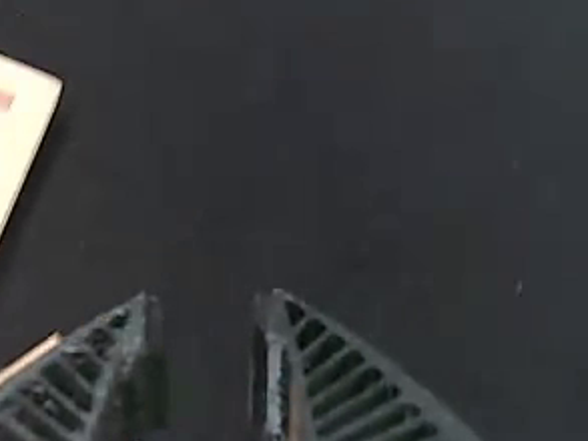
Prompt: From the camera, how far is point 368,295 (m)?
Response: 0.264 metres.

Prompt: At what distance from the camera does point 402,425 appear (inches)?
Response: 3.9 inches.

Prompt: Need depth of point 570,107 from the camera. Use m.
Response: 0.330 metres.

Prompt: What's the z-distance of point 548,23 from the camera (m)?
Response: 0.344 metres.

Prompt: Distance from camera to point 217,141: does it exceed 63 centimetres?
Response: No.

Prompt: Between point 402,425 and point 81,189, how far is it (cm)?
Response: 15.9 centimetres.

